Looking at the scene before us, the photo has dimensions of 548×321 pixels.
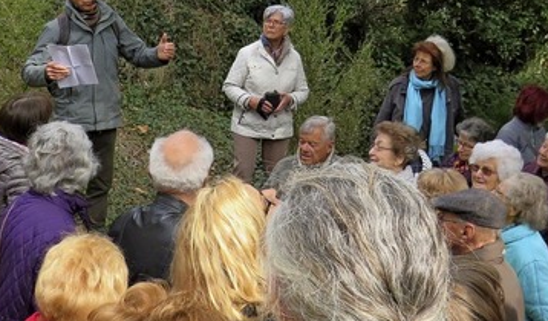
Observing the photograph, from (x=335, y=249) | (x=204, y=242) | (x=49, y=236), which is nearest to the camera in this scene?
(x=335, y=249)

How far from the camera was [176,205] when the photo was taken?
4310mm

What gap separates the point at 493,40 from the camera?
575 inches

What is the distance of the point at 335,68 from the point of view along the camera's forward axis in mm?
11940

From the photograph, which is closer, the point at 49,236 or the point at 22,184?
the point at 49,236

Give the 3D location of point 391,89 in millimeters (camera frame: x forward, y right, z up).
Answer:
(8596, 1099, 666)

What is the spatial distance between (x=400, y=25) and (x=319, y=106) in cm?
389

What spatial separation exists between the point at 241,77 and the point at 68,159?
164 inches

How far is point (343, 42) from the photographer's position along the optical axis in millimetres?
13895

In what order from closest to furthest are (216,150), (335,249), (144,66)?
(335,249), (144,66), (216,150)

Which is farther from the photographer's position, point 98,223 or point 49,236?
point 98,223

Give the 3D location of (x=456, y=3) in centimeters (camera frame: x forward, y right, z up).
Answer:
(1476, 293, 251)

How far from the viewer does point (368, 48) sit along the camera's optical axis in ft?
39.9

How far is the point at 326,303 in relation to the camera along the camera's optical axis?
5.05 feet

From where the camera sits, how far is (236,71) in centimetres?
843

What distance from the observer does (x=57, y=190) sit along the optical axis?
4.42m

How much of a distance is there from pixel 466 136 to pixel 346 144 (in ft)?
14.2

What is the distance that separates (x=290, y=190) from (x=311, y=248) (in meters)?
0.15

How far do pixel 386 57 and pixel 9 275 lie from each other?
10.7 meters

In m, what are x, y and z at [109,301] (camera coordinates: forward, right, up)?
(2.81, -0.51, -0.44)

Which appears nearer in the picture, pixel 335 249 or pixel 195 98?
pixel 335 249

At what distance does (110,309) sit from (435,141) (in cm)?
648

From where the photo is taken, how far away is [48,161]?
437 cm
